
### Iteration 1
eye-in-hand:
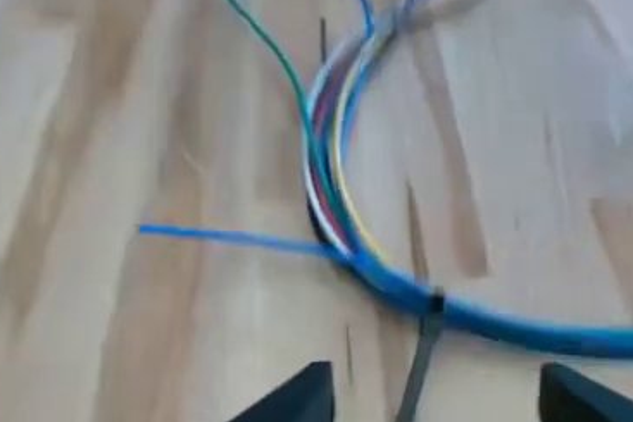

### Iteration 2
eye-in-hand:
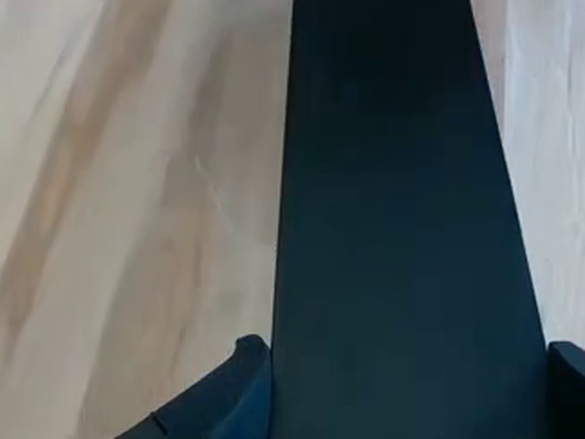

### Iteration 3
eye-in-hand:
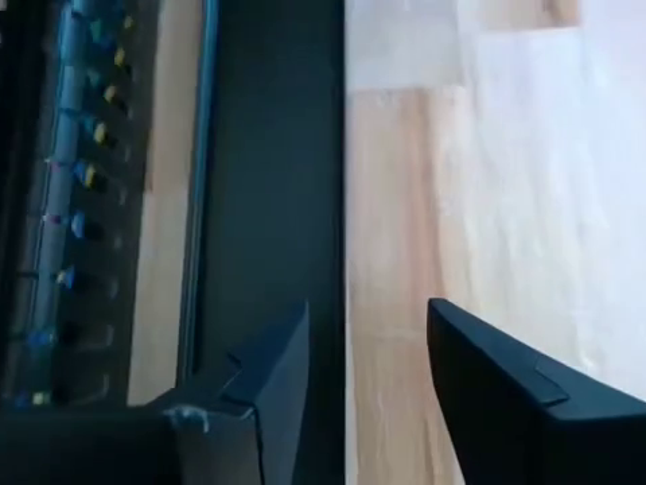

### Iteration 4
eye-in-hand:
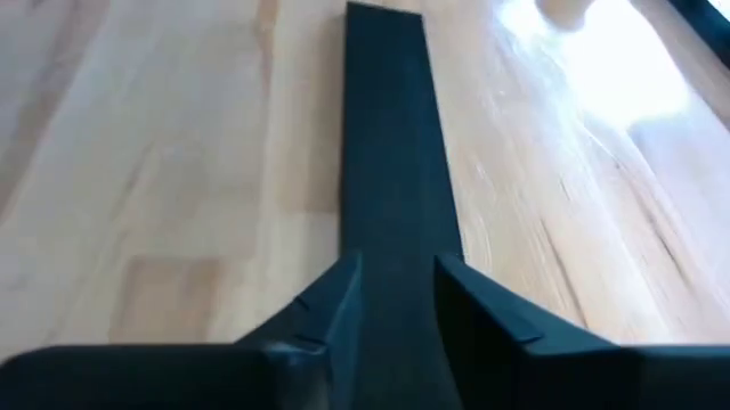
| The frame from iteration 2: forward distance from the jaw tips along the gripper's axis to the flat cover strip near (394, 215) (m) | 0.01 |
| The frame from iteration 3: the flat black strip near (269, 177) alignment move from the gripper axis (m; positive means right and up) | [-0.03, 0.02] |
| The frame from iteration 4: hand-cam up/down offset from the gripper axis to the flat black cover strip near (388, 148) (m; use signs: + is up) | 0.02 |
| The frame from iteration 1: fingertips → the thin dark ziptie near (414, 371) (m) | 0.07 |
